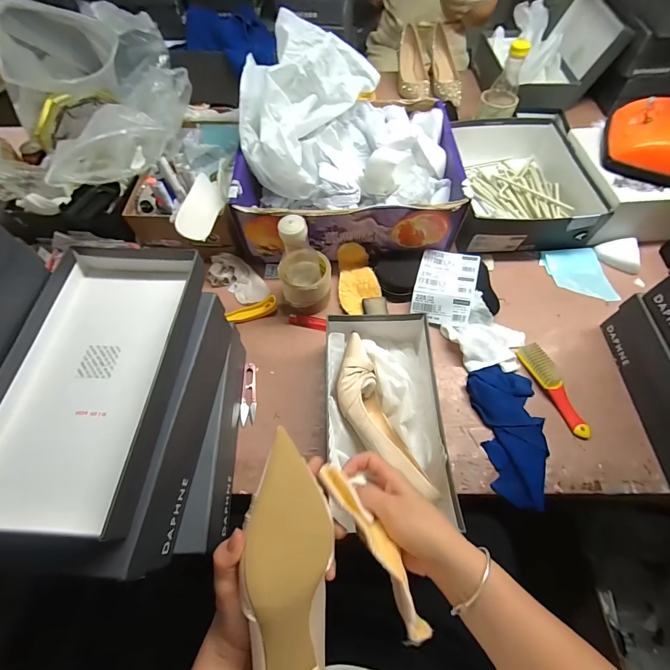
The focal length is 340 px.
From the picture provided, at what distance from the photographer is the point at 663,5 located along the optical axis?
713mm

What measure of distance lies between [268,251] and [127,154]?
31.6cm

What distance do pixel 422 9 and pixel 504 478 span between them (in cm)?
132.1

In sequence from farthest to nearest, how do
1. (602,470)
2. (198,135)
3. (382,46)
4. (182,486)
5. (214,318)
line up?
(382,46) > (198,135) > (602,470) > (214,318) > (182,486)

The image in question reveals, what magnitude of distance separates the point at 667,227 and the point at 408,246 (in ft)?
1.641

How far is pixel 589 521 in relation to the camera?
0.696 meters

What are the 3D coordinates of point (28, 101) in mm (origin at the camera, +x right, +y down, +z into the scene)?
(-579, -441, 643)

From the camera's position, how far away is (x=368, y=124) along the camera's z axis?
0.658 metres

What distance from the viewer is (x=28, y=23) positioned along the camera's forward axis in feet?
1.783

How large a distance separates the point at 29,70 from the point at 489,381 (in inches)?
35.07

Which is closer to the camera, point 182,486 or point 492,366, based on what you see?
point 182,486

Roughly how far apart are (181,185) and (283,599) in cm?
64.4

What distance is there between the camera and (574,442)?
0.509 meters

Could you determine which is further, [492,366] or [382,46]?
[382,46]

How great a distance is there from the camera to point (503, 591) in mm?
285

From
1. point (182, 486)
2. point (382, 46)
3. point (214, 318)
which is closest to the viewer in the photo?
point (182, 486)

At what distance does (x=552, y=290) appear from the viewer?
2.059 feet

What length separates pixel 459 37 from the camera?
1.157 metres

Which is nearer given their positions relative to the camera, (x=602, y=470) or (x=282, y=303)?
(x=602, y=470)

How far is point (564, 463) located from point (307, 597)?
41.3 cm

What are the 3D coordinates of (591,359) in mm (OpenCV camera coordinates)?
(428, 40, 568)

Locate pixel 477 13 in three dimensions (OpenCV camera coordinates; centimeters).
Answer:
(47.1, -106.0, 112.4)

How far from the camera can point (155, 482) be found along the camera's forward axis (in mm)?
326
